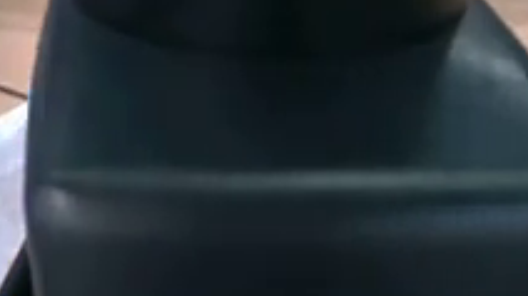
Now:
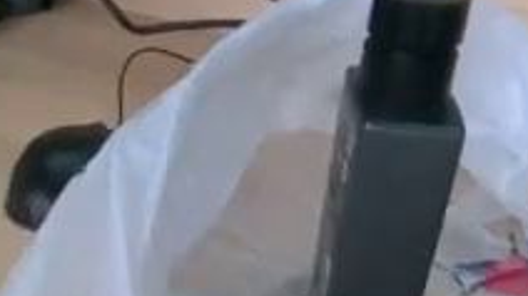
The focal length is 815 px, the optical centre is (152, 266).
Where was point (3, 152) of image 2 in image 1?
out of view
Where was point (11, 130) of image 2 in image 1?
out of view
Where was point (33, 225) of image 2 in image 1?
out of view
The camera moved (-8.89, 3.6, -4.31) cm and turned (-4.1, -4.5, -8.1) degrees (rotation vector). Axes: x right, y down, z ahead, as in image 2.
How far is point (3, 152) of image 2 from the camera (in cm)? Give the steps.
Match in image 1: out of view, so can't triangulate
Depth by eye: about 46.5 cm
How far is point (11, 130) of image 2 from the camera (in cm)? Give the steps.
Match in image 1: out of view, so can't triangulate
Depth by eye: about 49.0 cm
